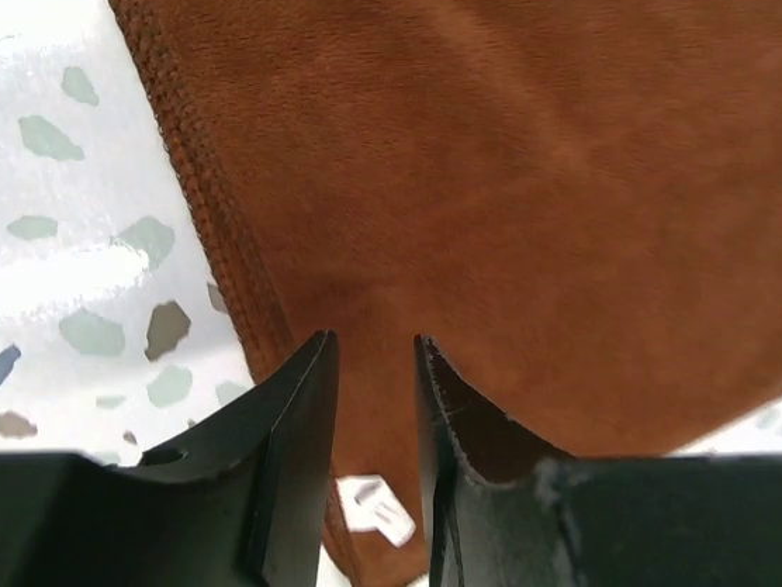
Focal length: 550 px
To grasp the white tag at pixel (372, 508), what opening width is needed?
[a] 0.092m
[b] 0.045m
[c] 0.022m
c
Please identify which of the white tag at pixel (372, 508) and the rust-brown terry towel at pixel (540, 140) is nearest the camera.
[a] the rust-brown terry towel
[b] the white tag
a
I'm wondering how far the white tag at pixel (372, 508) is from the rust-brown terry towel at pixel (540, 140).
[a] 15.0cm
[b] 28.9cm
a
